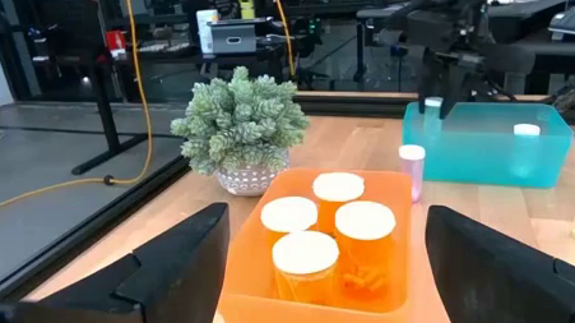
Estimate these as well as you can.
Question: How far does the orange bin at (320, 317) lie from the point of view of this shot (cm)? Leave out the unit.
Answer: 23.9

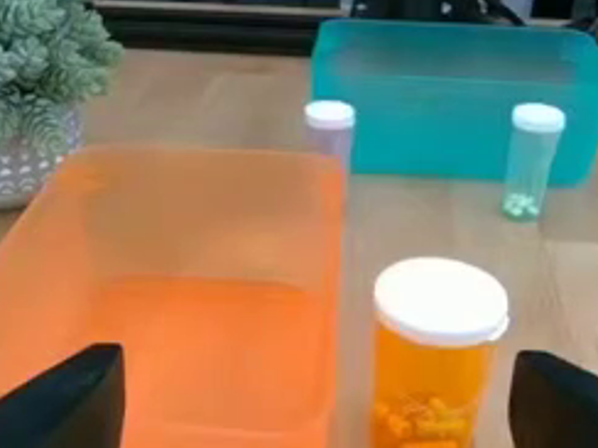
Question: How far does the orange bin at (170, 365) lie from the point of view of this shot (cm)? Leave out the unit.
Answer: 33.4

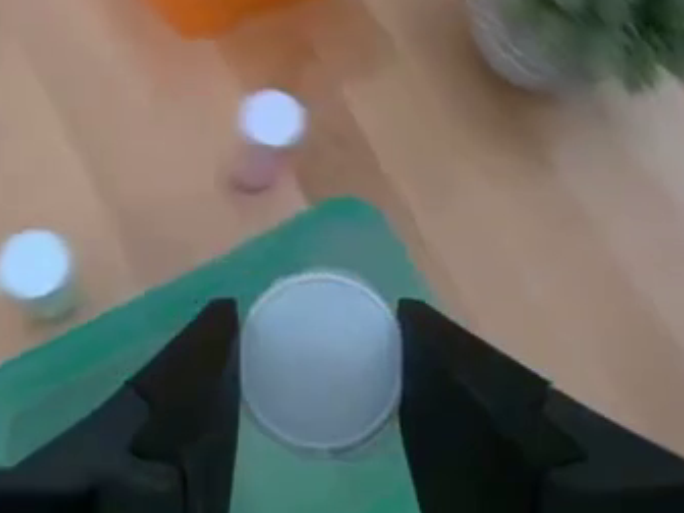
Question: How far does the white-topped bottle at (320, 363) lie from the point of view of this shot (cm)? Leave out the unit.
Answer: 9.8

